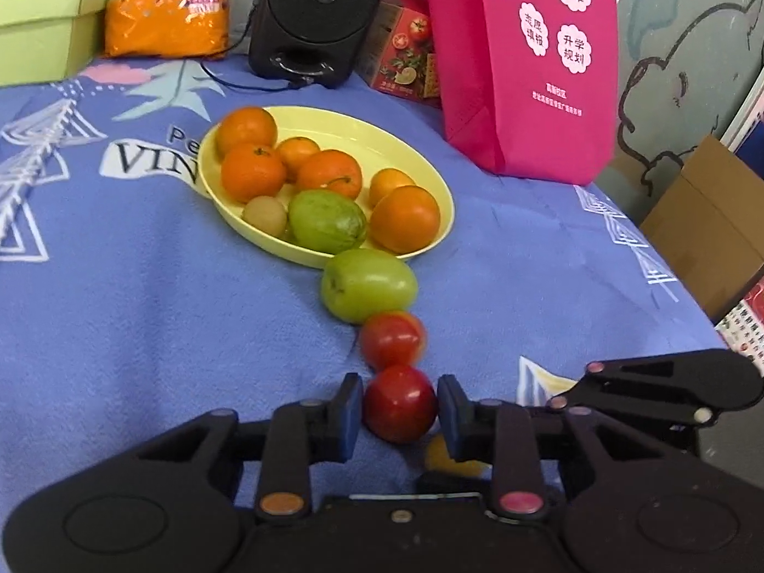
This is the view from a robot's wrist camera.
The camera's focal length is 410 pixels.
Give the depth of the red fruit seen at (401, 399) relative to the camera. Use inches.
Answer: about 5.7 inches
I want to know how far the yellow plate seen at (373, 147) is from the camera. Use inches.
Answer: about 13.3 inches
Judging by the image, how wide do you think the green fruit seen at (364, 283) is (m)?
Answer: about 0.045 meters
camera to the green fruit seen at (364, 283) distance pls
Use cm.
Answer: about 18.7 centimeters
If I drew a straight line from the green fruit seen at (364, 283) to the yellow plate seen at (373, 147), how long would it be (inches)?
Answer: about 7.5 inches
